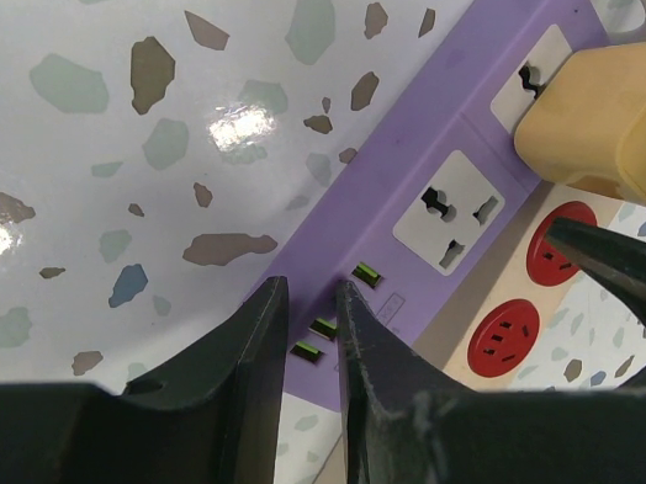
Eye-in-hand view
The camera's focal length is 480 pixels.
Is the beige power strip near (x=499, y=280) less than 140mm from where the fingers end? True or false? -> True.
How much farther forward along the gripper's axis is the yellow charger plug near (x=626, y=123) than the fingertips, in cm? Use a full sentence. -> To be level with the yellow charger plug near (x=626, y=123), the gripper must still advance 1.2cm.
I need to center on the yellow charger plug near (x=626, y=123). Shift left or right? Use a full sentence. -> To line up with the yellow charger plug near (x=626, y=123), the gripper must shift right.
